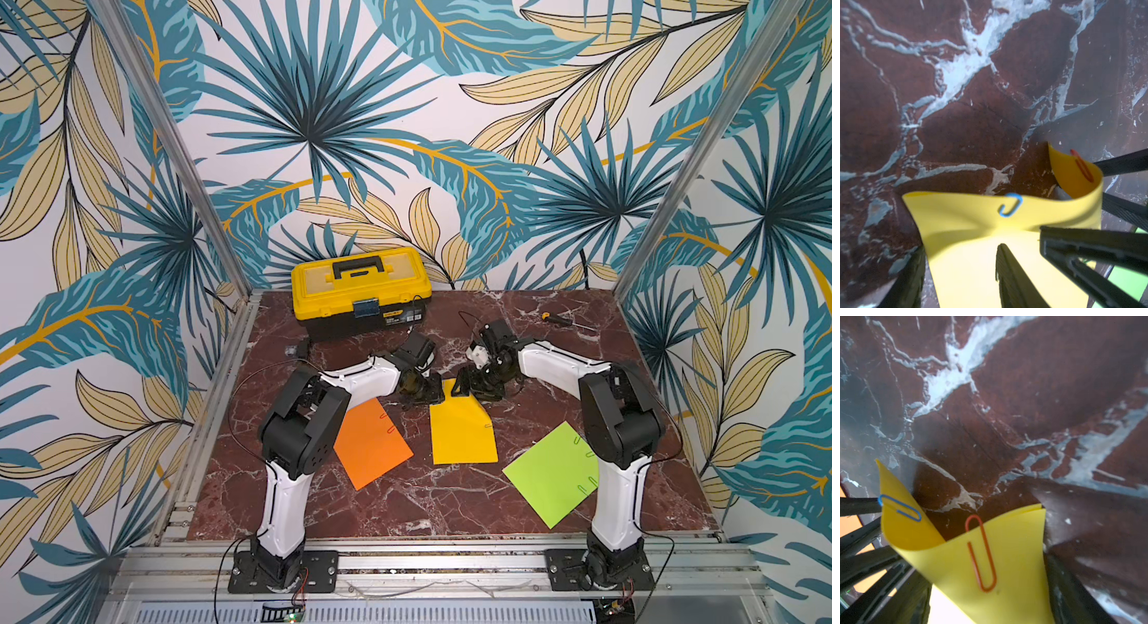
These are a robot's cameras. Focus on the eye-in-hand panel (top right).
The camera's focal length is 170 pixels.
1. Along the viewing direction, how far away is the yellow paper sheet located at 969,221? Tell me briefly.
The camera sees the yellow paper sheet located at 969,221 at a depth of 10.2 cm.
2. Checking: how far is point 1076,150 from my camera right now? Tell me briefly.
The z-distance from the camera to point 1076,150 is 16.2 cm.
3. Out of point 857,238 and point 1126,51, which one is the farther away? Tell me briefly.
Between point 857,238 and point 1126,51, the greater distance from the camera belongs to point 1126,51.
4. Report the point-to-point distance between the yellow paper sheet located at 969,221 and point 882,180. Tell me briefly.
Between the yellow paper sheet located at 969,221 and point 882,180, the distance is 5.4 cm.
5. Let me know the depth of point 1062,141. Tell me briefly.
Point 1062,141 lies at roughly 15.0 cm from the camera.
